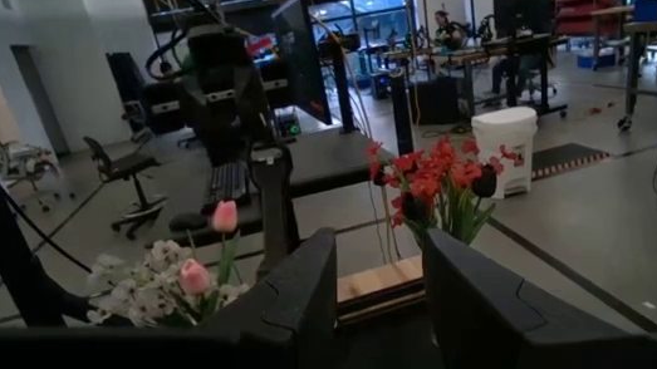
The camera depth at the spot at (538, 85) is 484 centimetres.
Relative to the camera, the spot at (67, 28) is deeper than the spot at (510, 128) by 263 centimetres.
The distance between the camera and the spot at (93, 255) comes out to 324 centimetres.
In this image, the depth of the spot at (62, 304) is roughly 64 centimetres.
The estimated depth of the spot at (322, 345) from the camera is 9 centimetres.
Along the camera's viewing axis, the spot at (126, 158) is 354 centimetres out.
